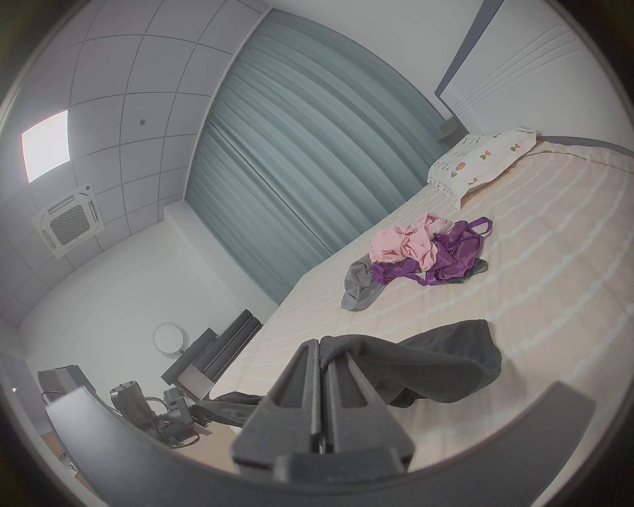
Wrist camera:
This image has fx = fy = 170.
- Which one's further back, pixel (408, 311) or pixel (260, 278)?
= pixel (260, 278)
- distance from camera to pixel (297, 204), in m?
= 1.88
- Q: distance between pixel (260, 278) and pixel (210, 122), in m?
= 2.54
- depth from camera for pixel (170, 199)
[m]
= 2.42
